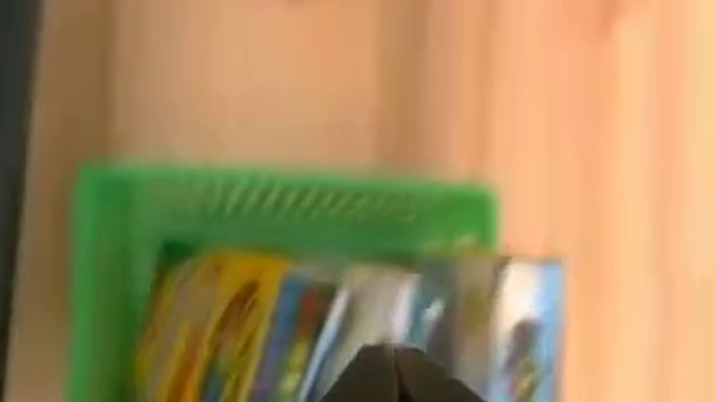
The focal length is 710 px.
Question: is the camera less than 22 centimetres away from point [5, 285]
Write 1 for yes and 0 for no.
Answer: 1

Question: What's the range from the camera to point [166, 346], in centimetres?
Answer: It's about 24.9 centimetres away.

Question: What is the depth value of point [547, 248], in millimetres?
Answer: Estimated at 329 millimetres.

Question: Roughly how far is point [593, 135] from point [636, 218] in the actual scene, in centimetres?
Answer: They're about 4.5 centimetres apart.

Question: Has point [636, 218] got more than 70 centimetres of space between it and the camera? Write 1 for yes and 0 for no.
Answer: 0

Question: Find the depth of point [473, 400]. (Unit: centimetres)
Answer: 8.3 centimetres from the camera.

